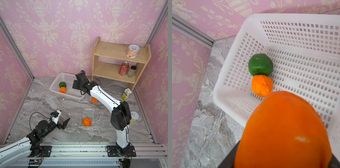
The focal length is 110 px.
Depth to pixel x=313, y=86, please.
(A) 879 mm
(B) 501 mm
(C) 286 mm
C
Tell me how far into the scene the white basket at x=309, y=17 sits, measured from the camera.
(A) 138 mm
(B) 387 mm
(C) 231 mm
C
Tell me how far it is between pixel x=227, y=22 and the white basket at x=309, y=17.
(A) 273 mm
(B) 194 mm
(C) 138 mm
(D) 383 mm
D
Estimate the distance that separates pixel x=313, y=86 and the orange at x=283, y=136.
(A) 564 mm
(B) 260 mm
B
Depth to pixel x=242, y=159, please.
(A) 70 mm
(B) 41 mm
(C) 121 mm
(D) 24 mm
A
